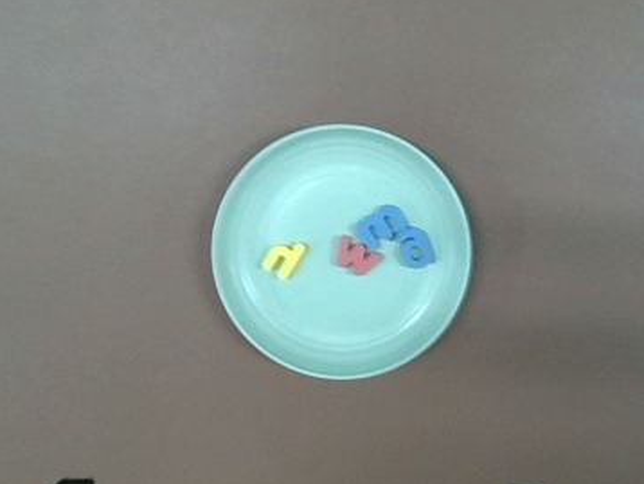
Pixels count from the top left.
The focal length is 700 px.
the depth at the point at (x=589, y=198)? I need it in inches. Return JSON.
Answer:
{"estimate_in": 21.8}
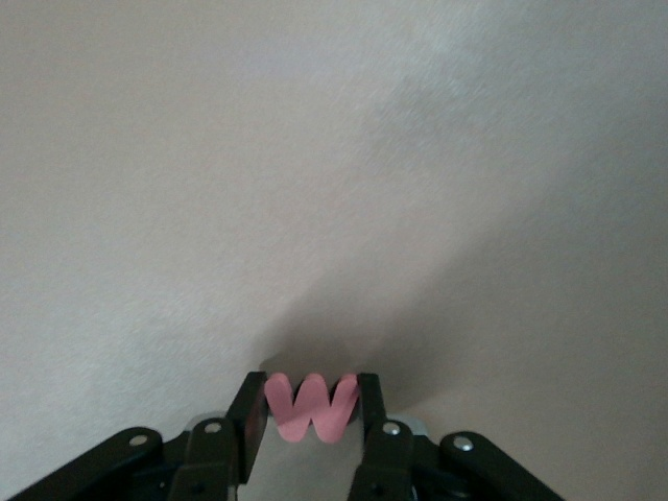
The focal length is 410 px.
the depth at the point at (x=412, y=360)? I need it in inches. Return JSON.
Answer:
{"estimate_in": 6.1}
